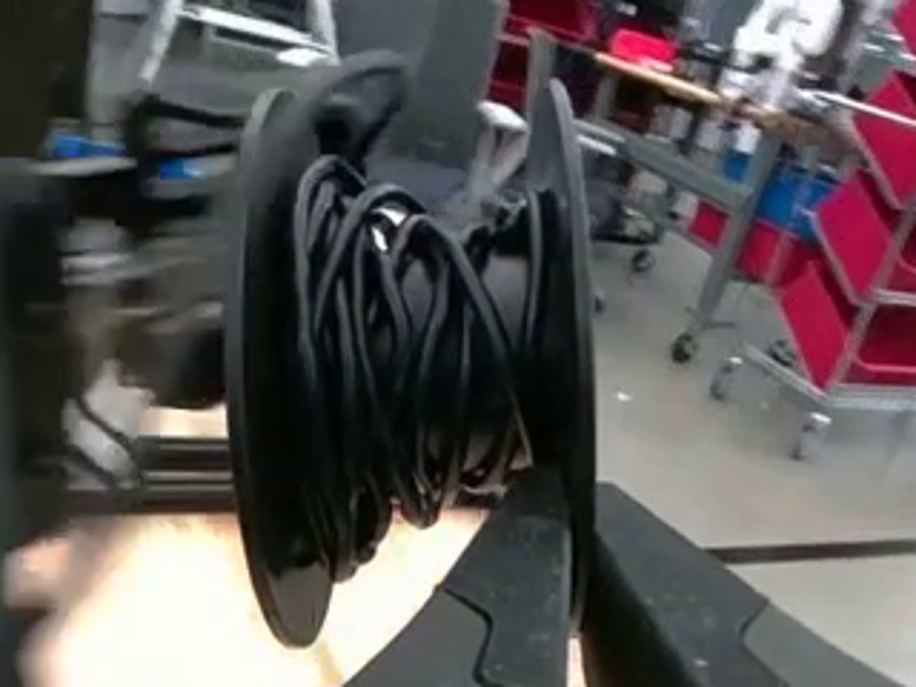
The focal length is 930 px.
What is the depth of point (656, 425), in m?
2.966
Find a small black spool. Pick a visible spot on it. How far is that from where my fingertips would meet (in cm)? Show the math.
Where the fingertips would meet: at (575, 514), depth ≈ 10.9 cm
Small black spool: at (313, 536), depth ≈ 11.6 cm
Ahead = object depth - fingertip depth = 11.6 - 10.9 = 0.7 cm
Right of the fingertips ≈ -3.2 cm
Down from the fingertips ≈ 0.4 cm
Straight-line distance = √(ahead² + right² + down²) = √(0.7² + (-3.2)² + 0.4²) = 3.3 cm
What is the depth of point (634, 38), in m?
4.095
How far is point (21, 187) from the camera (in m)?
0.105
